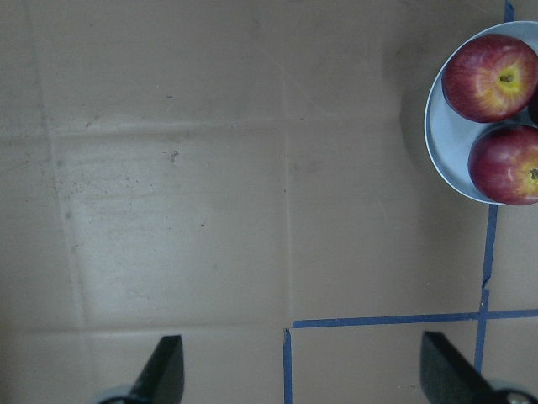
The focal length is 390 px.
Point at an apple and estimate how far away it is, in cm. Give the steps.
Pixel: (490, 77)
Endpoints: (489, 34), (489, 122)
Span in pixels = 122 - 34 = 88 px
Real span ~ 7.7 cm
Depth = focal length * real span / span in pixels = 390 * 7.7 / 88 = 34.1 cm
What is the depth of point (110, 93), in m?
0.399
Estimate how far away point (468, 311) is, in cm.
46.2
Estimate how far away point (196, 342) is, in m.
0.466
